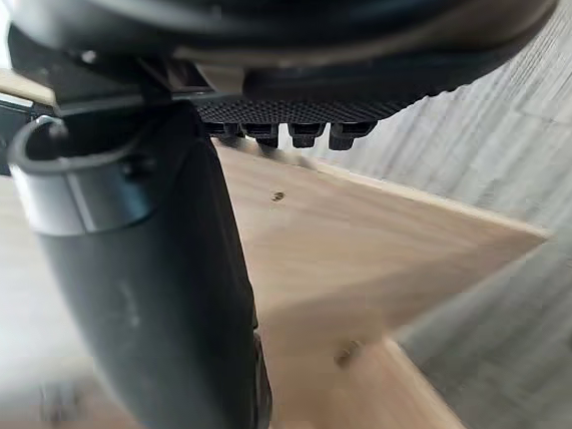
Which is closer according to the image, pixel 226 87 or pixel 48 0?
pixel 48 0

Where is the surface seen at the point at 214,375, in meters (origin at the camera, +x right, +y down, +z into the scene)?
(-0.015, 0.034, 0.063)

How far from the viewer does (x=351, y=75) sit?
0.062 meters

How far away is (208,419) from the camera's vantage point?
0.066 metres

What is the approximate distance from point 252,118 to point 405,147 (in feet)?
2.727

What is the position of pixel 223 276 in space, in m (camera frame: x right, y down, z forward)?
(-0.013, 0.013, 0.064)

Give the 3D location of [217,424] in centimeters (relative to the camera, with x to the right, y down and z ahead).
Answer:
(-1.5, 4.7, 6.8)

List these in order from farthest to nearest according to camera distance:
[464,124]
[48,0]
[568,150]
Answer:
1. [464,124]
2. [568,150]
3. [48,0]

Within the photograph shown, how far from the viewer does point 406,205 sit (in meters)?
0.206

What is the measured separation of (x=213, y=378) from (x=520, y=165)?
756mm

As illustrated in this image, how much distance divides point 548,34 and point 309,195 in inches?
29.40

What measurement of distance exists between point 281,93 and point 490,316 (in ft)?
2.540

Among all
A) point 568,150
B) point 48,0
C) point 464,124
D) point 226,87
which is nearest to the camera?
point 48,0

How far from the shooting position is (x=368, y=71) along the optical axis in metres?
0.061

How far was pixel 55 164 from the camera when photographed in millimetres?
44

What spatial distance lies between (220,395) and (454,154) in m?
0.798

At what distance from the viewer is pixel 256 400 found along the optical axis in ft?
0.257

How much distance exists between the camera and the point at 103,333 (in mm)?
53

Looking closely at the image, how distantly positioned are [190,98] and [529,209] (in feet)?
2.430

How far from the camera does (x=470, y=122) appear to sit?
69.9 cm

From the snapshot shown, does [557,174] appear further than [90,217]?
Yes

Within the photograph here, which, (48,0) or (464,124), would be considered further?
(464,124)

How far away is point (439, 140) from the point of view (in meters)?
0.755
